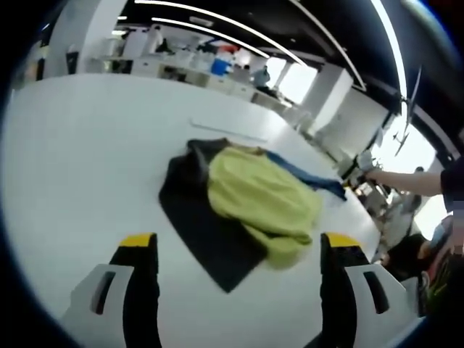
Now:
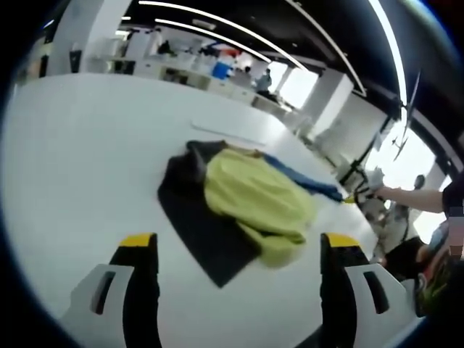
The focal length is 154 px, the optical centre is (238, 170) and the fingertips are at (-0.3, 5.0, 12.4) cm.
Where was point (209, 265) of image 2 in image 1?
[212, 267]
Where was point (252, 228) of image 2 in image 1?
[258, 230]
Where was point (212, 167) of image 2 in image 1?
[215, 167]
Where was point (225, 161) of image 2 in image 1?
[227, 160]
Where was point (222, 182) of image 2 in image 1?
[225, 182]
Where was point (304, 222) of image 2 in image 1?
[309, 221]
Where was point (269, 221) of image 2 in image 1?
[274, 221]
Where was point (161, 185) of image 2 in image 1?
[162, 187]
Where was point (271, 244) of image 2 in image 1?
[277, 246]
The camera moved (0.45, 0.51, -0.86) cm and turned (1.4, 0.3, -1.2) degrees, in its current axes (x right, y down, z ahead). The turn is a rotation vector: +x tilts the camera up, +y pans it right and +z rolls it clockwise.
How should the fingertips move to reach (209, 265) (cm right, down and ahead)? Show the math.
In image 1: (212, 267)
Lens distortion: too large to triangulate
Depth ≈ 17.1 cm
Right of the camera ≈ -3.8 cm
Down from the camera ≈ 12.4 cm
From the fingertips = (right, down, depth) − fingertips = (-3.8, 12.4, 17.1) − (-0.3, 5.0, 12.4) = (-3.5, 7.4, 4.7) cm
Between the fingers? no
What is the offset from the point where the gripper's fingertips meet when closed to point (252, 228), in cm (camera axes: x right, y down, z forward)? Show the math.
In image 1: (258, 230)
Lens distortion: small
With the camera's turn undone = (258, 230) rotated by (-1.4, -0.3, 1.2) degrees = (256, 235)
Shift in y = 235 − 228 = 7 px, too small to triangulate
Depth ≈ 23.1 cm
Right of the camera ≈ 2.3 cm
Down from the camera ≈ 9.2 cm
From the fingertips = (right, down, depth) − fingertips = (2.3, 9.2, 23.1) − (-0.3, 5.0, 12.4) = (2.6, 4.2, 10.7) cm
Between the fingers? no
